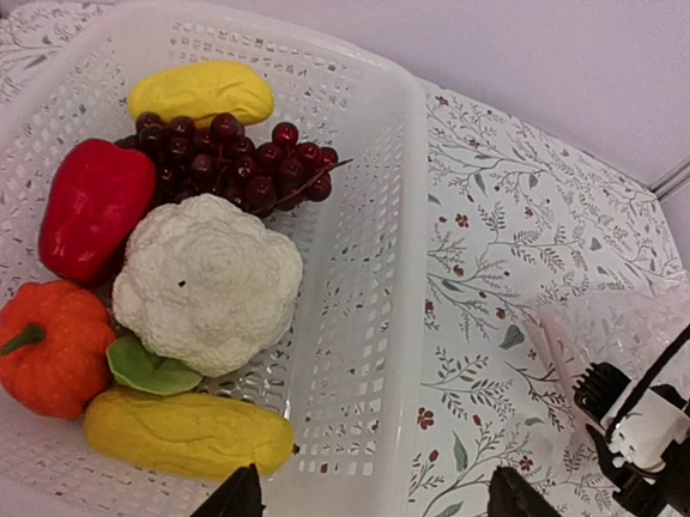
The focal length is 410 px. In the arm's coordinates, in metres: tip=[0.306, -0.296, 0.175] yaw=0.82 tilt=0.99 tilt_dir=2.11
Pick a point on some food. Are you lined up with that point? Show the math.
Food: at (195, 436)
Spot straight below the gripper: (279, 481)
Gap right in the picture ≈ -0.050 m
Gap up in the picture ≈ 0.019 m
Picture right, in the arm's axes = (cos(yaw), sin(yaw)) = (cos(0.82), sin(0.82)) = (0.682, 0.731)
Picture up, in the arm's axes = (-sin(yaw), cos(yaw)) = (-0.731, 0.682)
Move = gap right × picture right + gap up × picture up = -0.050 × (0.682, 0.731) + 0.019 × (-0.731, 0.682) = (-0.048, -0.024) m
Goal = tip + move = (0.306, -0.296) + (-0.048, -0.024) = (0.258, -0.320) m
Distance to move = √((-0.048)² + (-0.024)²) = 0.054 m
Lined up (within 0.02 m)? 0.054 ≥ 0.02, so no
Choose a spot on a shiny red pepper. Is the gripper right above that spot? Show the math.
Shiny red pepper: at (103, 188)
Spot straight below the gripper: (279, 481)
Gap right in the picture ≈ -0.131 m
Gap up in the picture ≈ 0.147 m
Picture right, in the arm's axes = (cos(yaw), sin(yaw)) = (cos(0.82), sin(0.82)) = (0.682, 0.731)
Picture up, in the arm's axes = (-sin(yaw), cos(yaw)) = (-0.731, 0.682)
Move = gap right × picture right + gap up × picture up = -0.131 × (0.682, 0.731) + 0.147 × (-0.731, 0.682) = (-0.197, 0.004) m
Goal = tip + move = (0.306, -0.296) + (-0.197, 0.004) = (0.109, -0.292) m
Distance to move = √((-0.197)² + 0.004²) = 0.197 m
Lined up (within 0.02 m)? 0.197 ≥ 0.02, so no
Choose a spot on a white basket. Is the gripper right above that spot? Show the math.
White basket: at (343, 376)
Spot straight below the gripper: (279, 481)
Gap right in the picture ≈ 0.028 m
Gap up in the picture ≈ 0.060 m
Picture right, in the arm's axes = (cos(yaw), sin(yaw)) = (cos(0.82), sin(0.82)) = (0.682, 0.731)
Picture up, in the arm's axes = (-sin(yaw), cos(yaw)) = (-0.731, 0.682)
Move = gap right × picture right + gap up × picture up = 0.028 × (0.682, 0.731) + 0.060 × (-0.731, 0.682) = (-0.025, 0.061) m
Goal = tip + move = (0.306, -0.296) + (-0.025, 0.061) = (0.281, -0.235) m
Distance to move = √((-0.025)² + 0.061²) = 0.066 m
Lined up (within 0.02 m)? 0.066 ≥ 0.02, so no
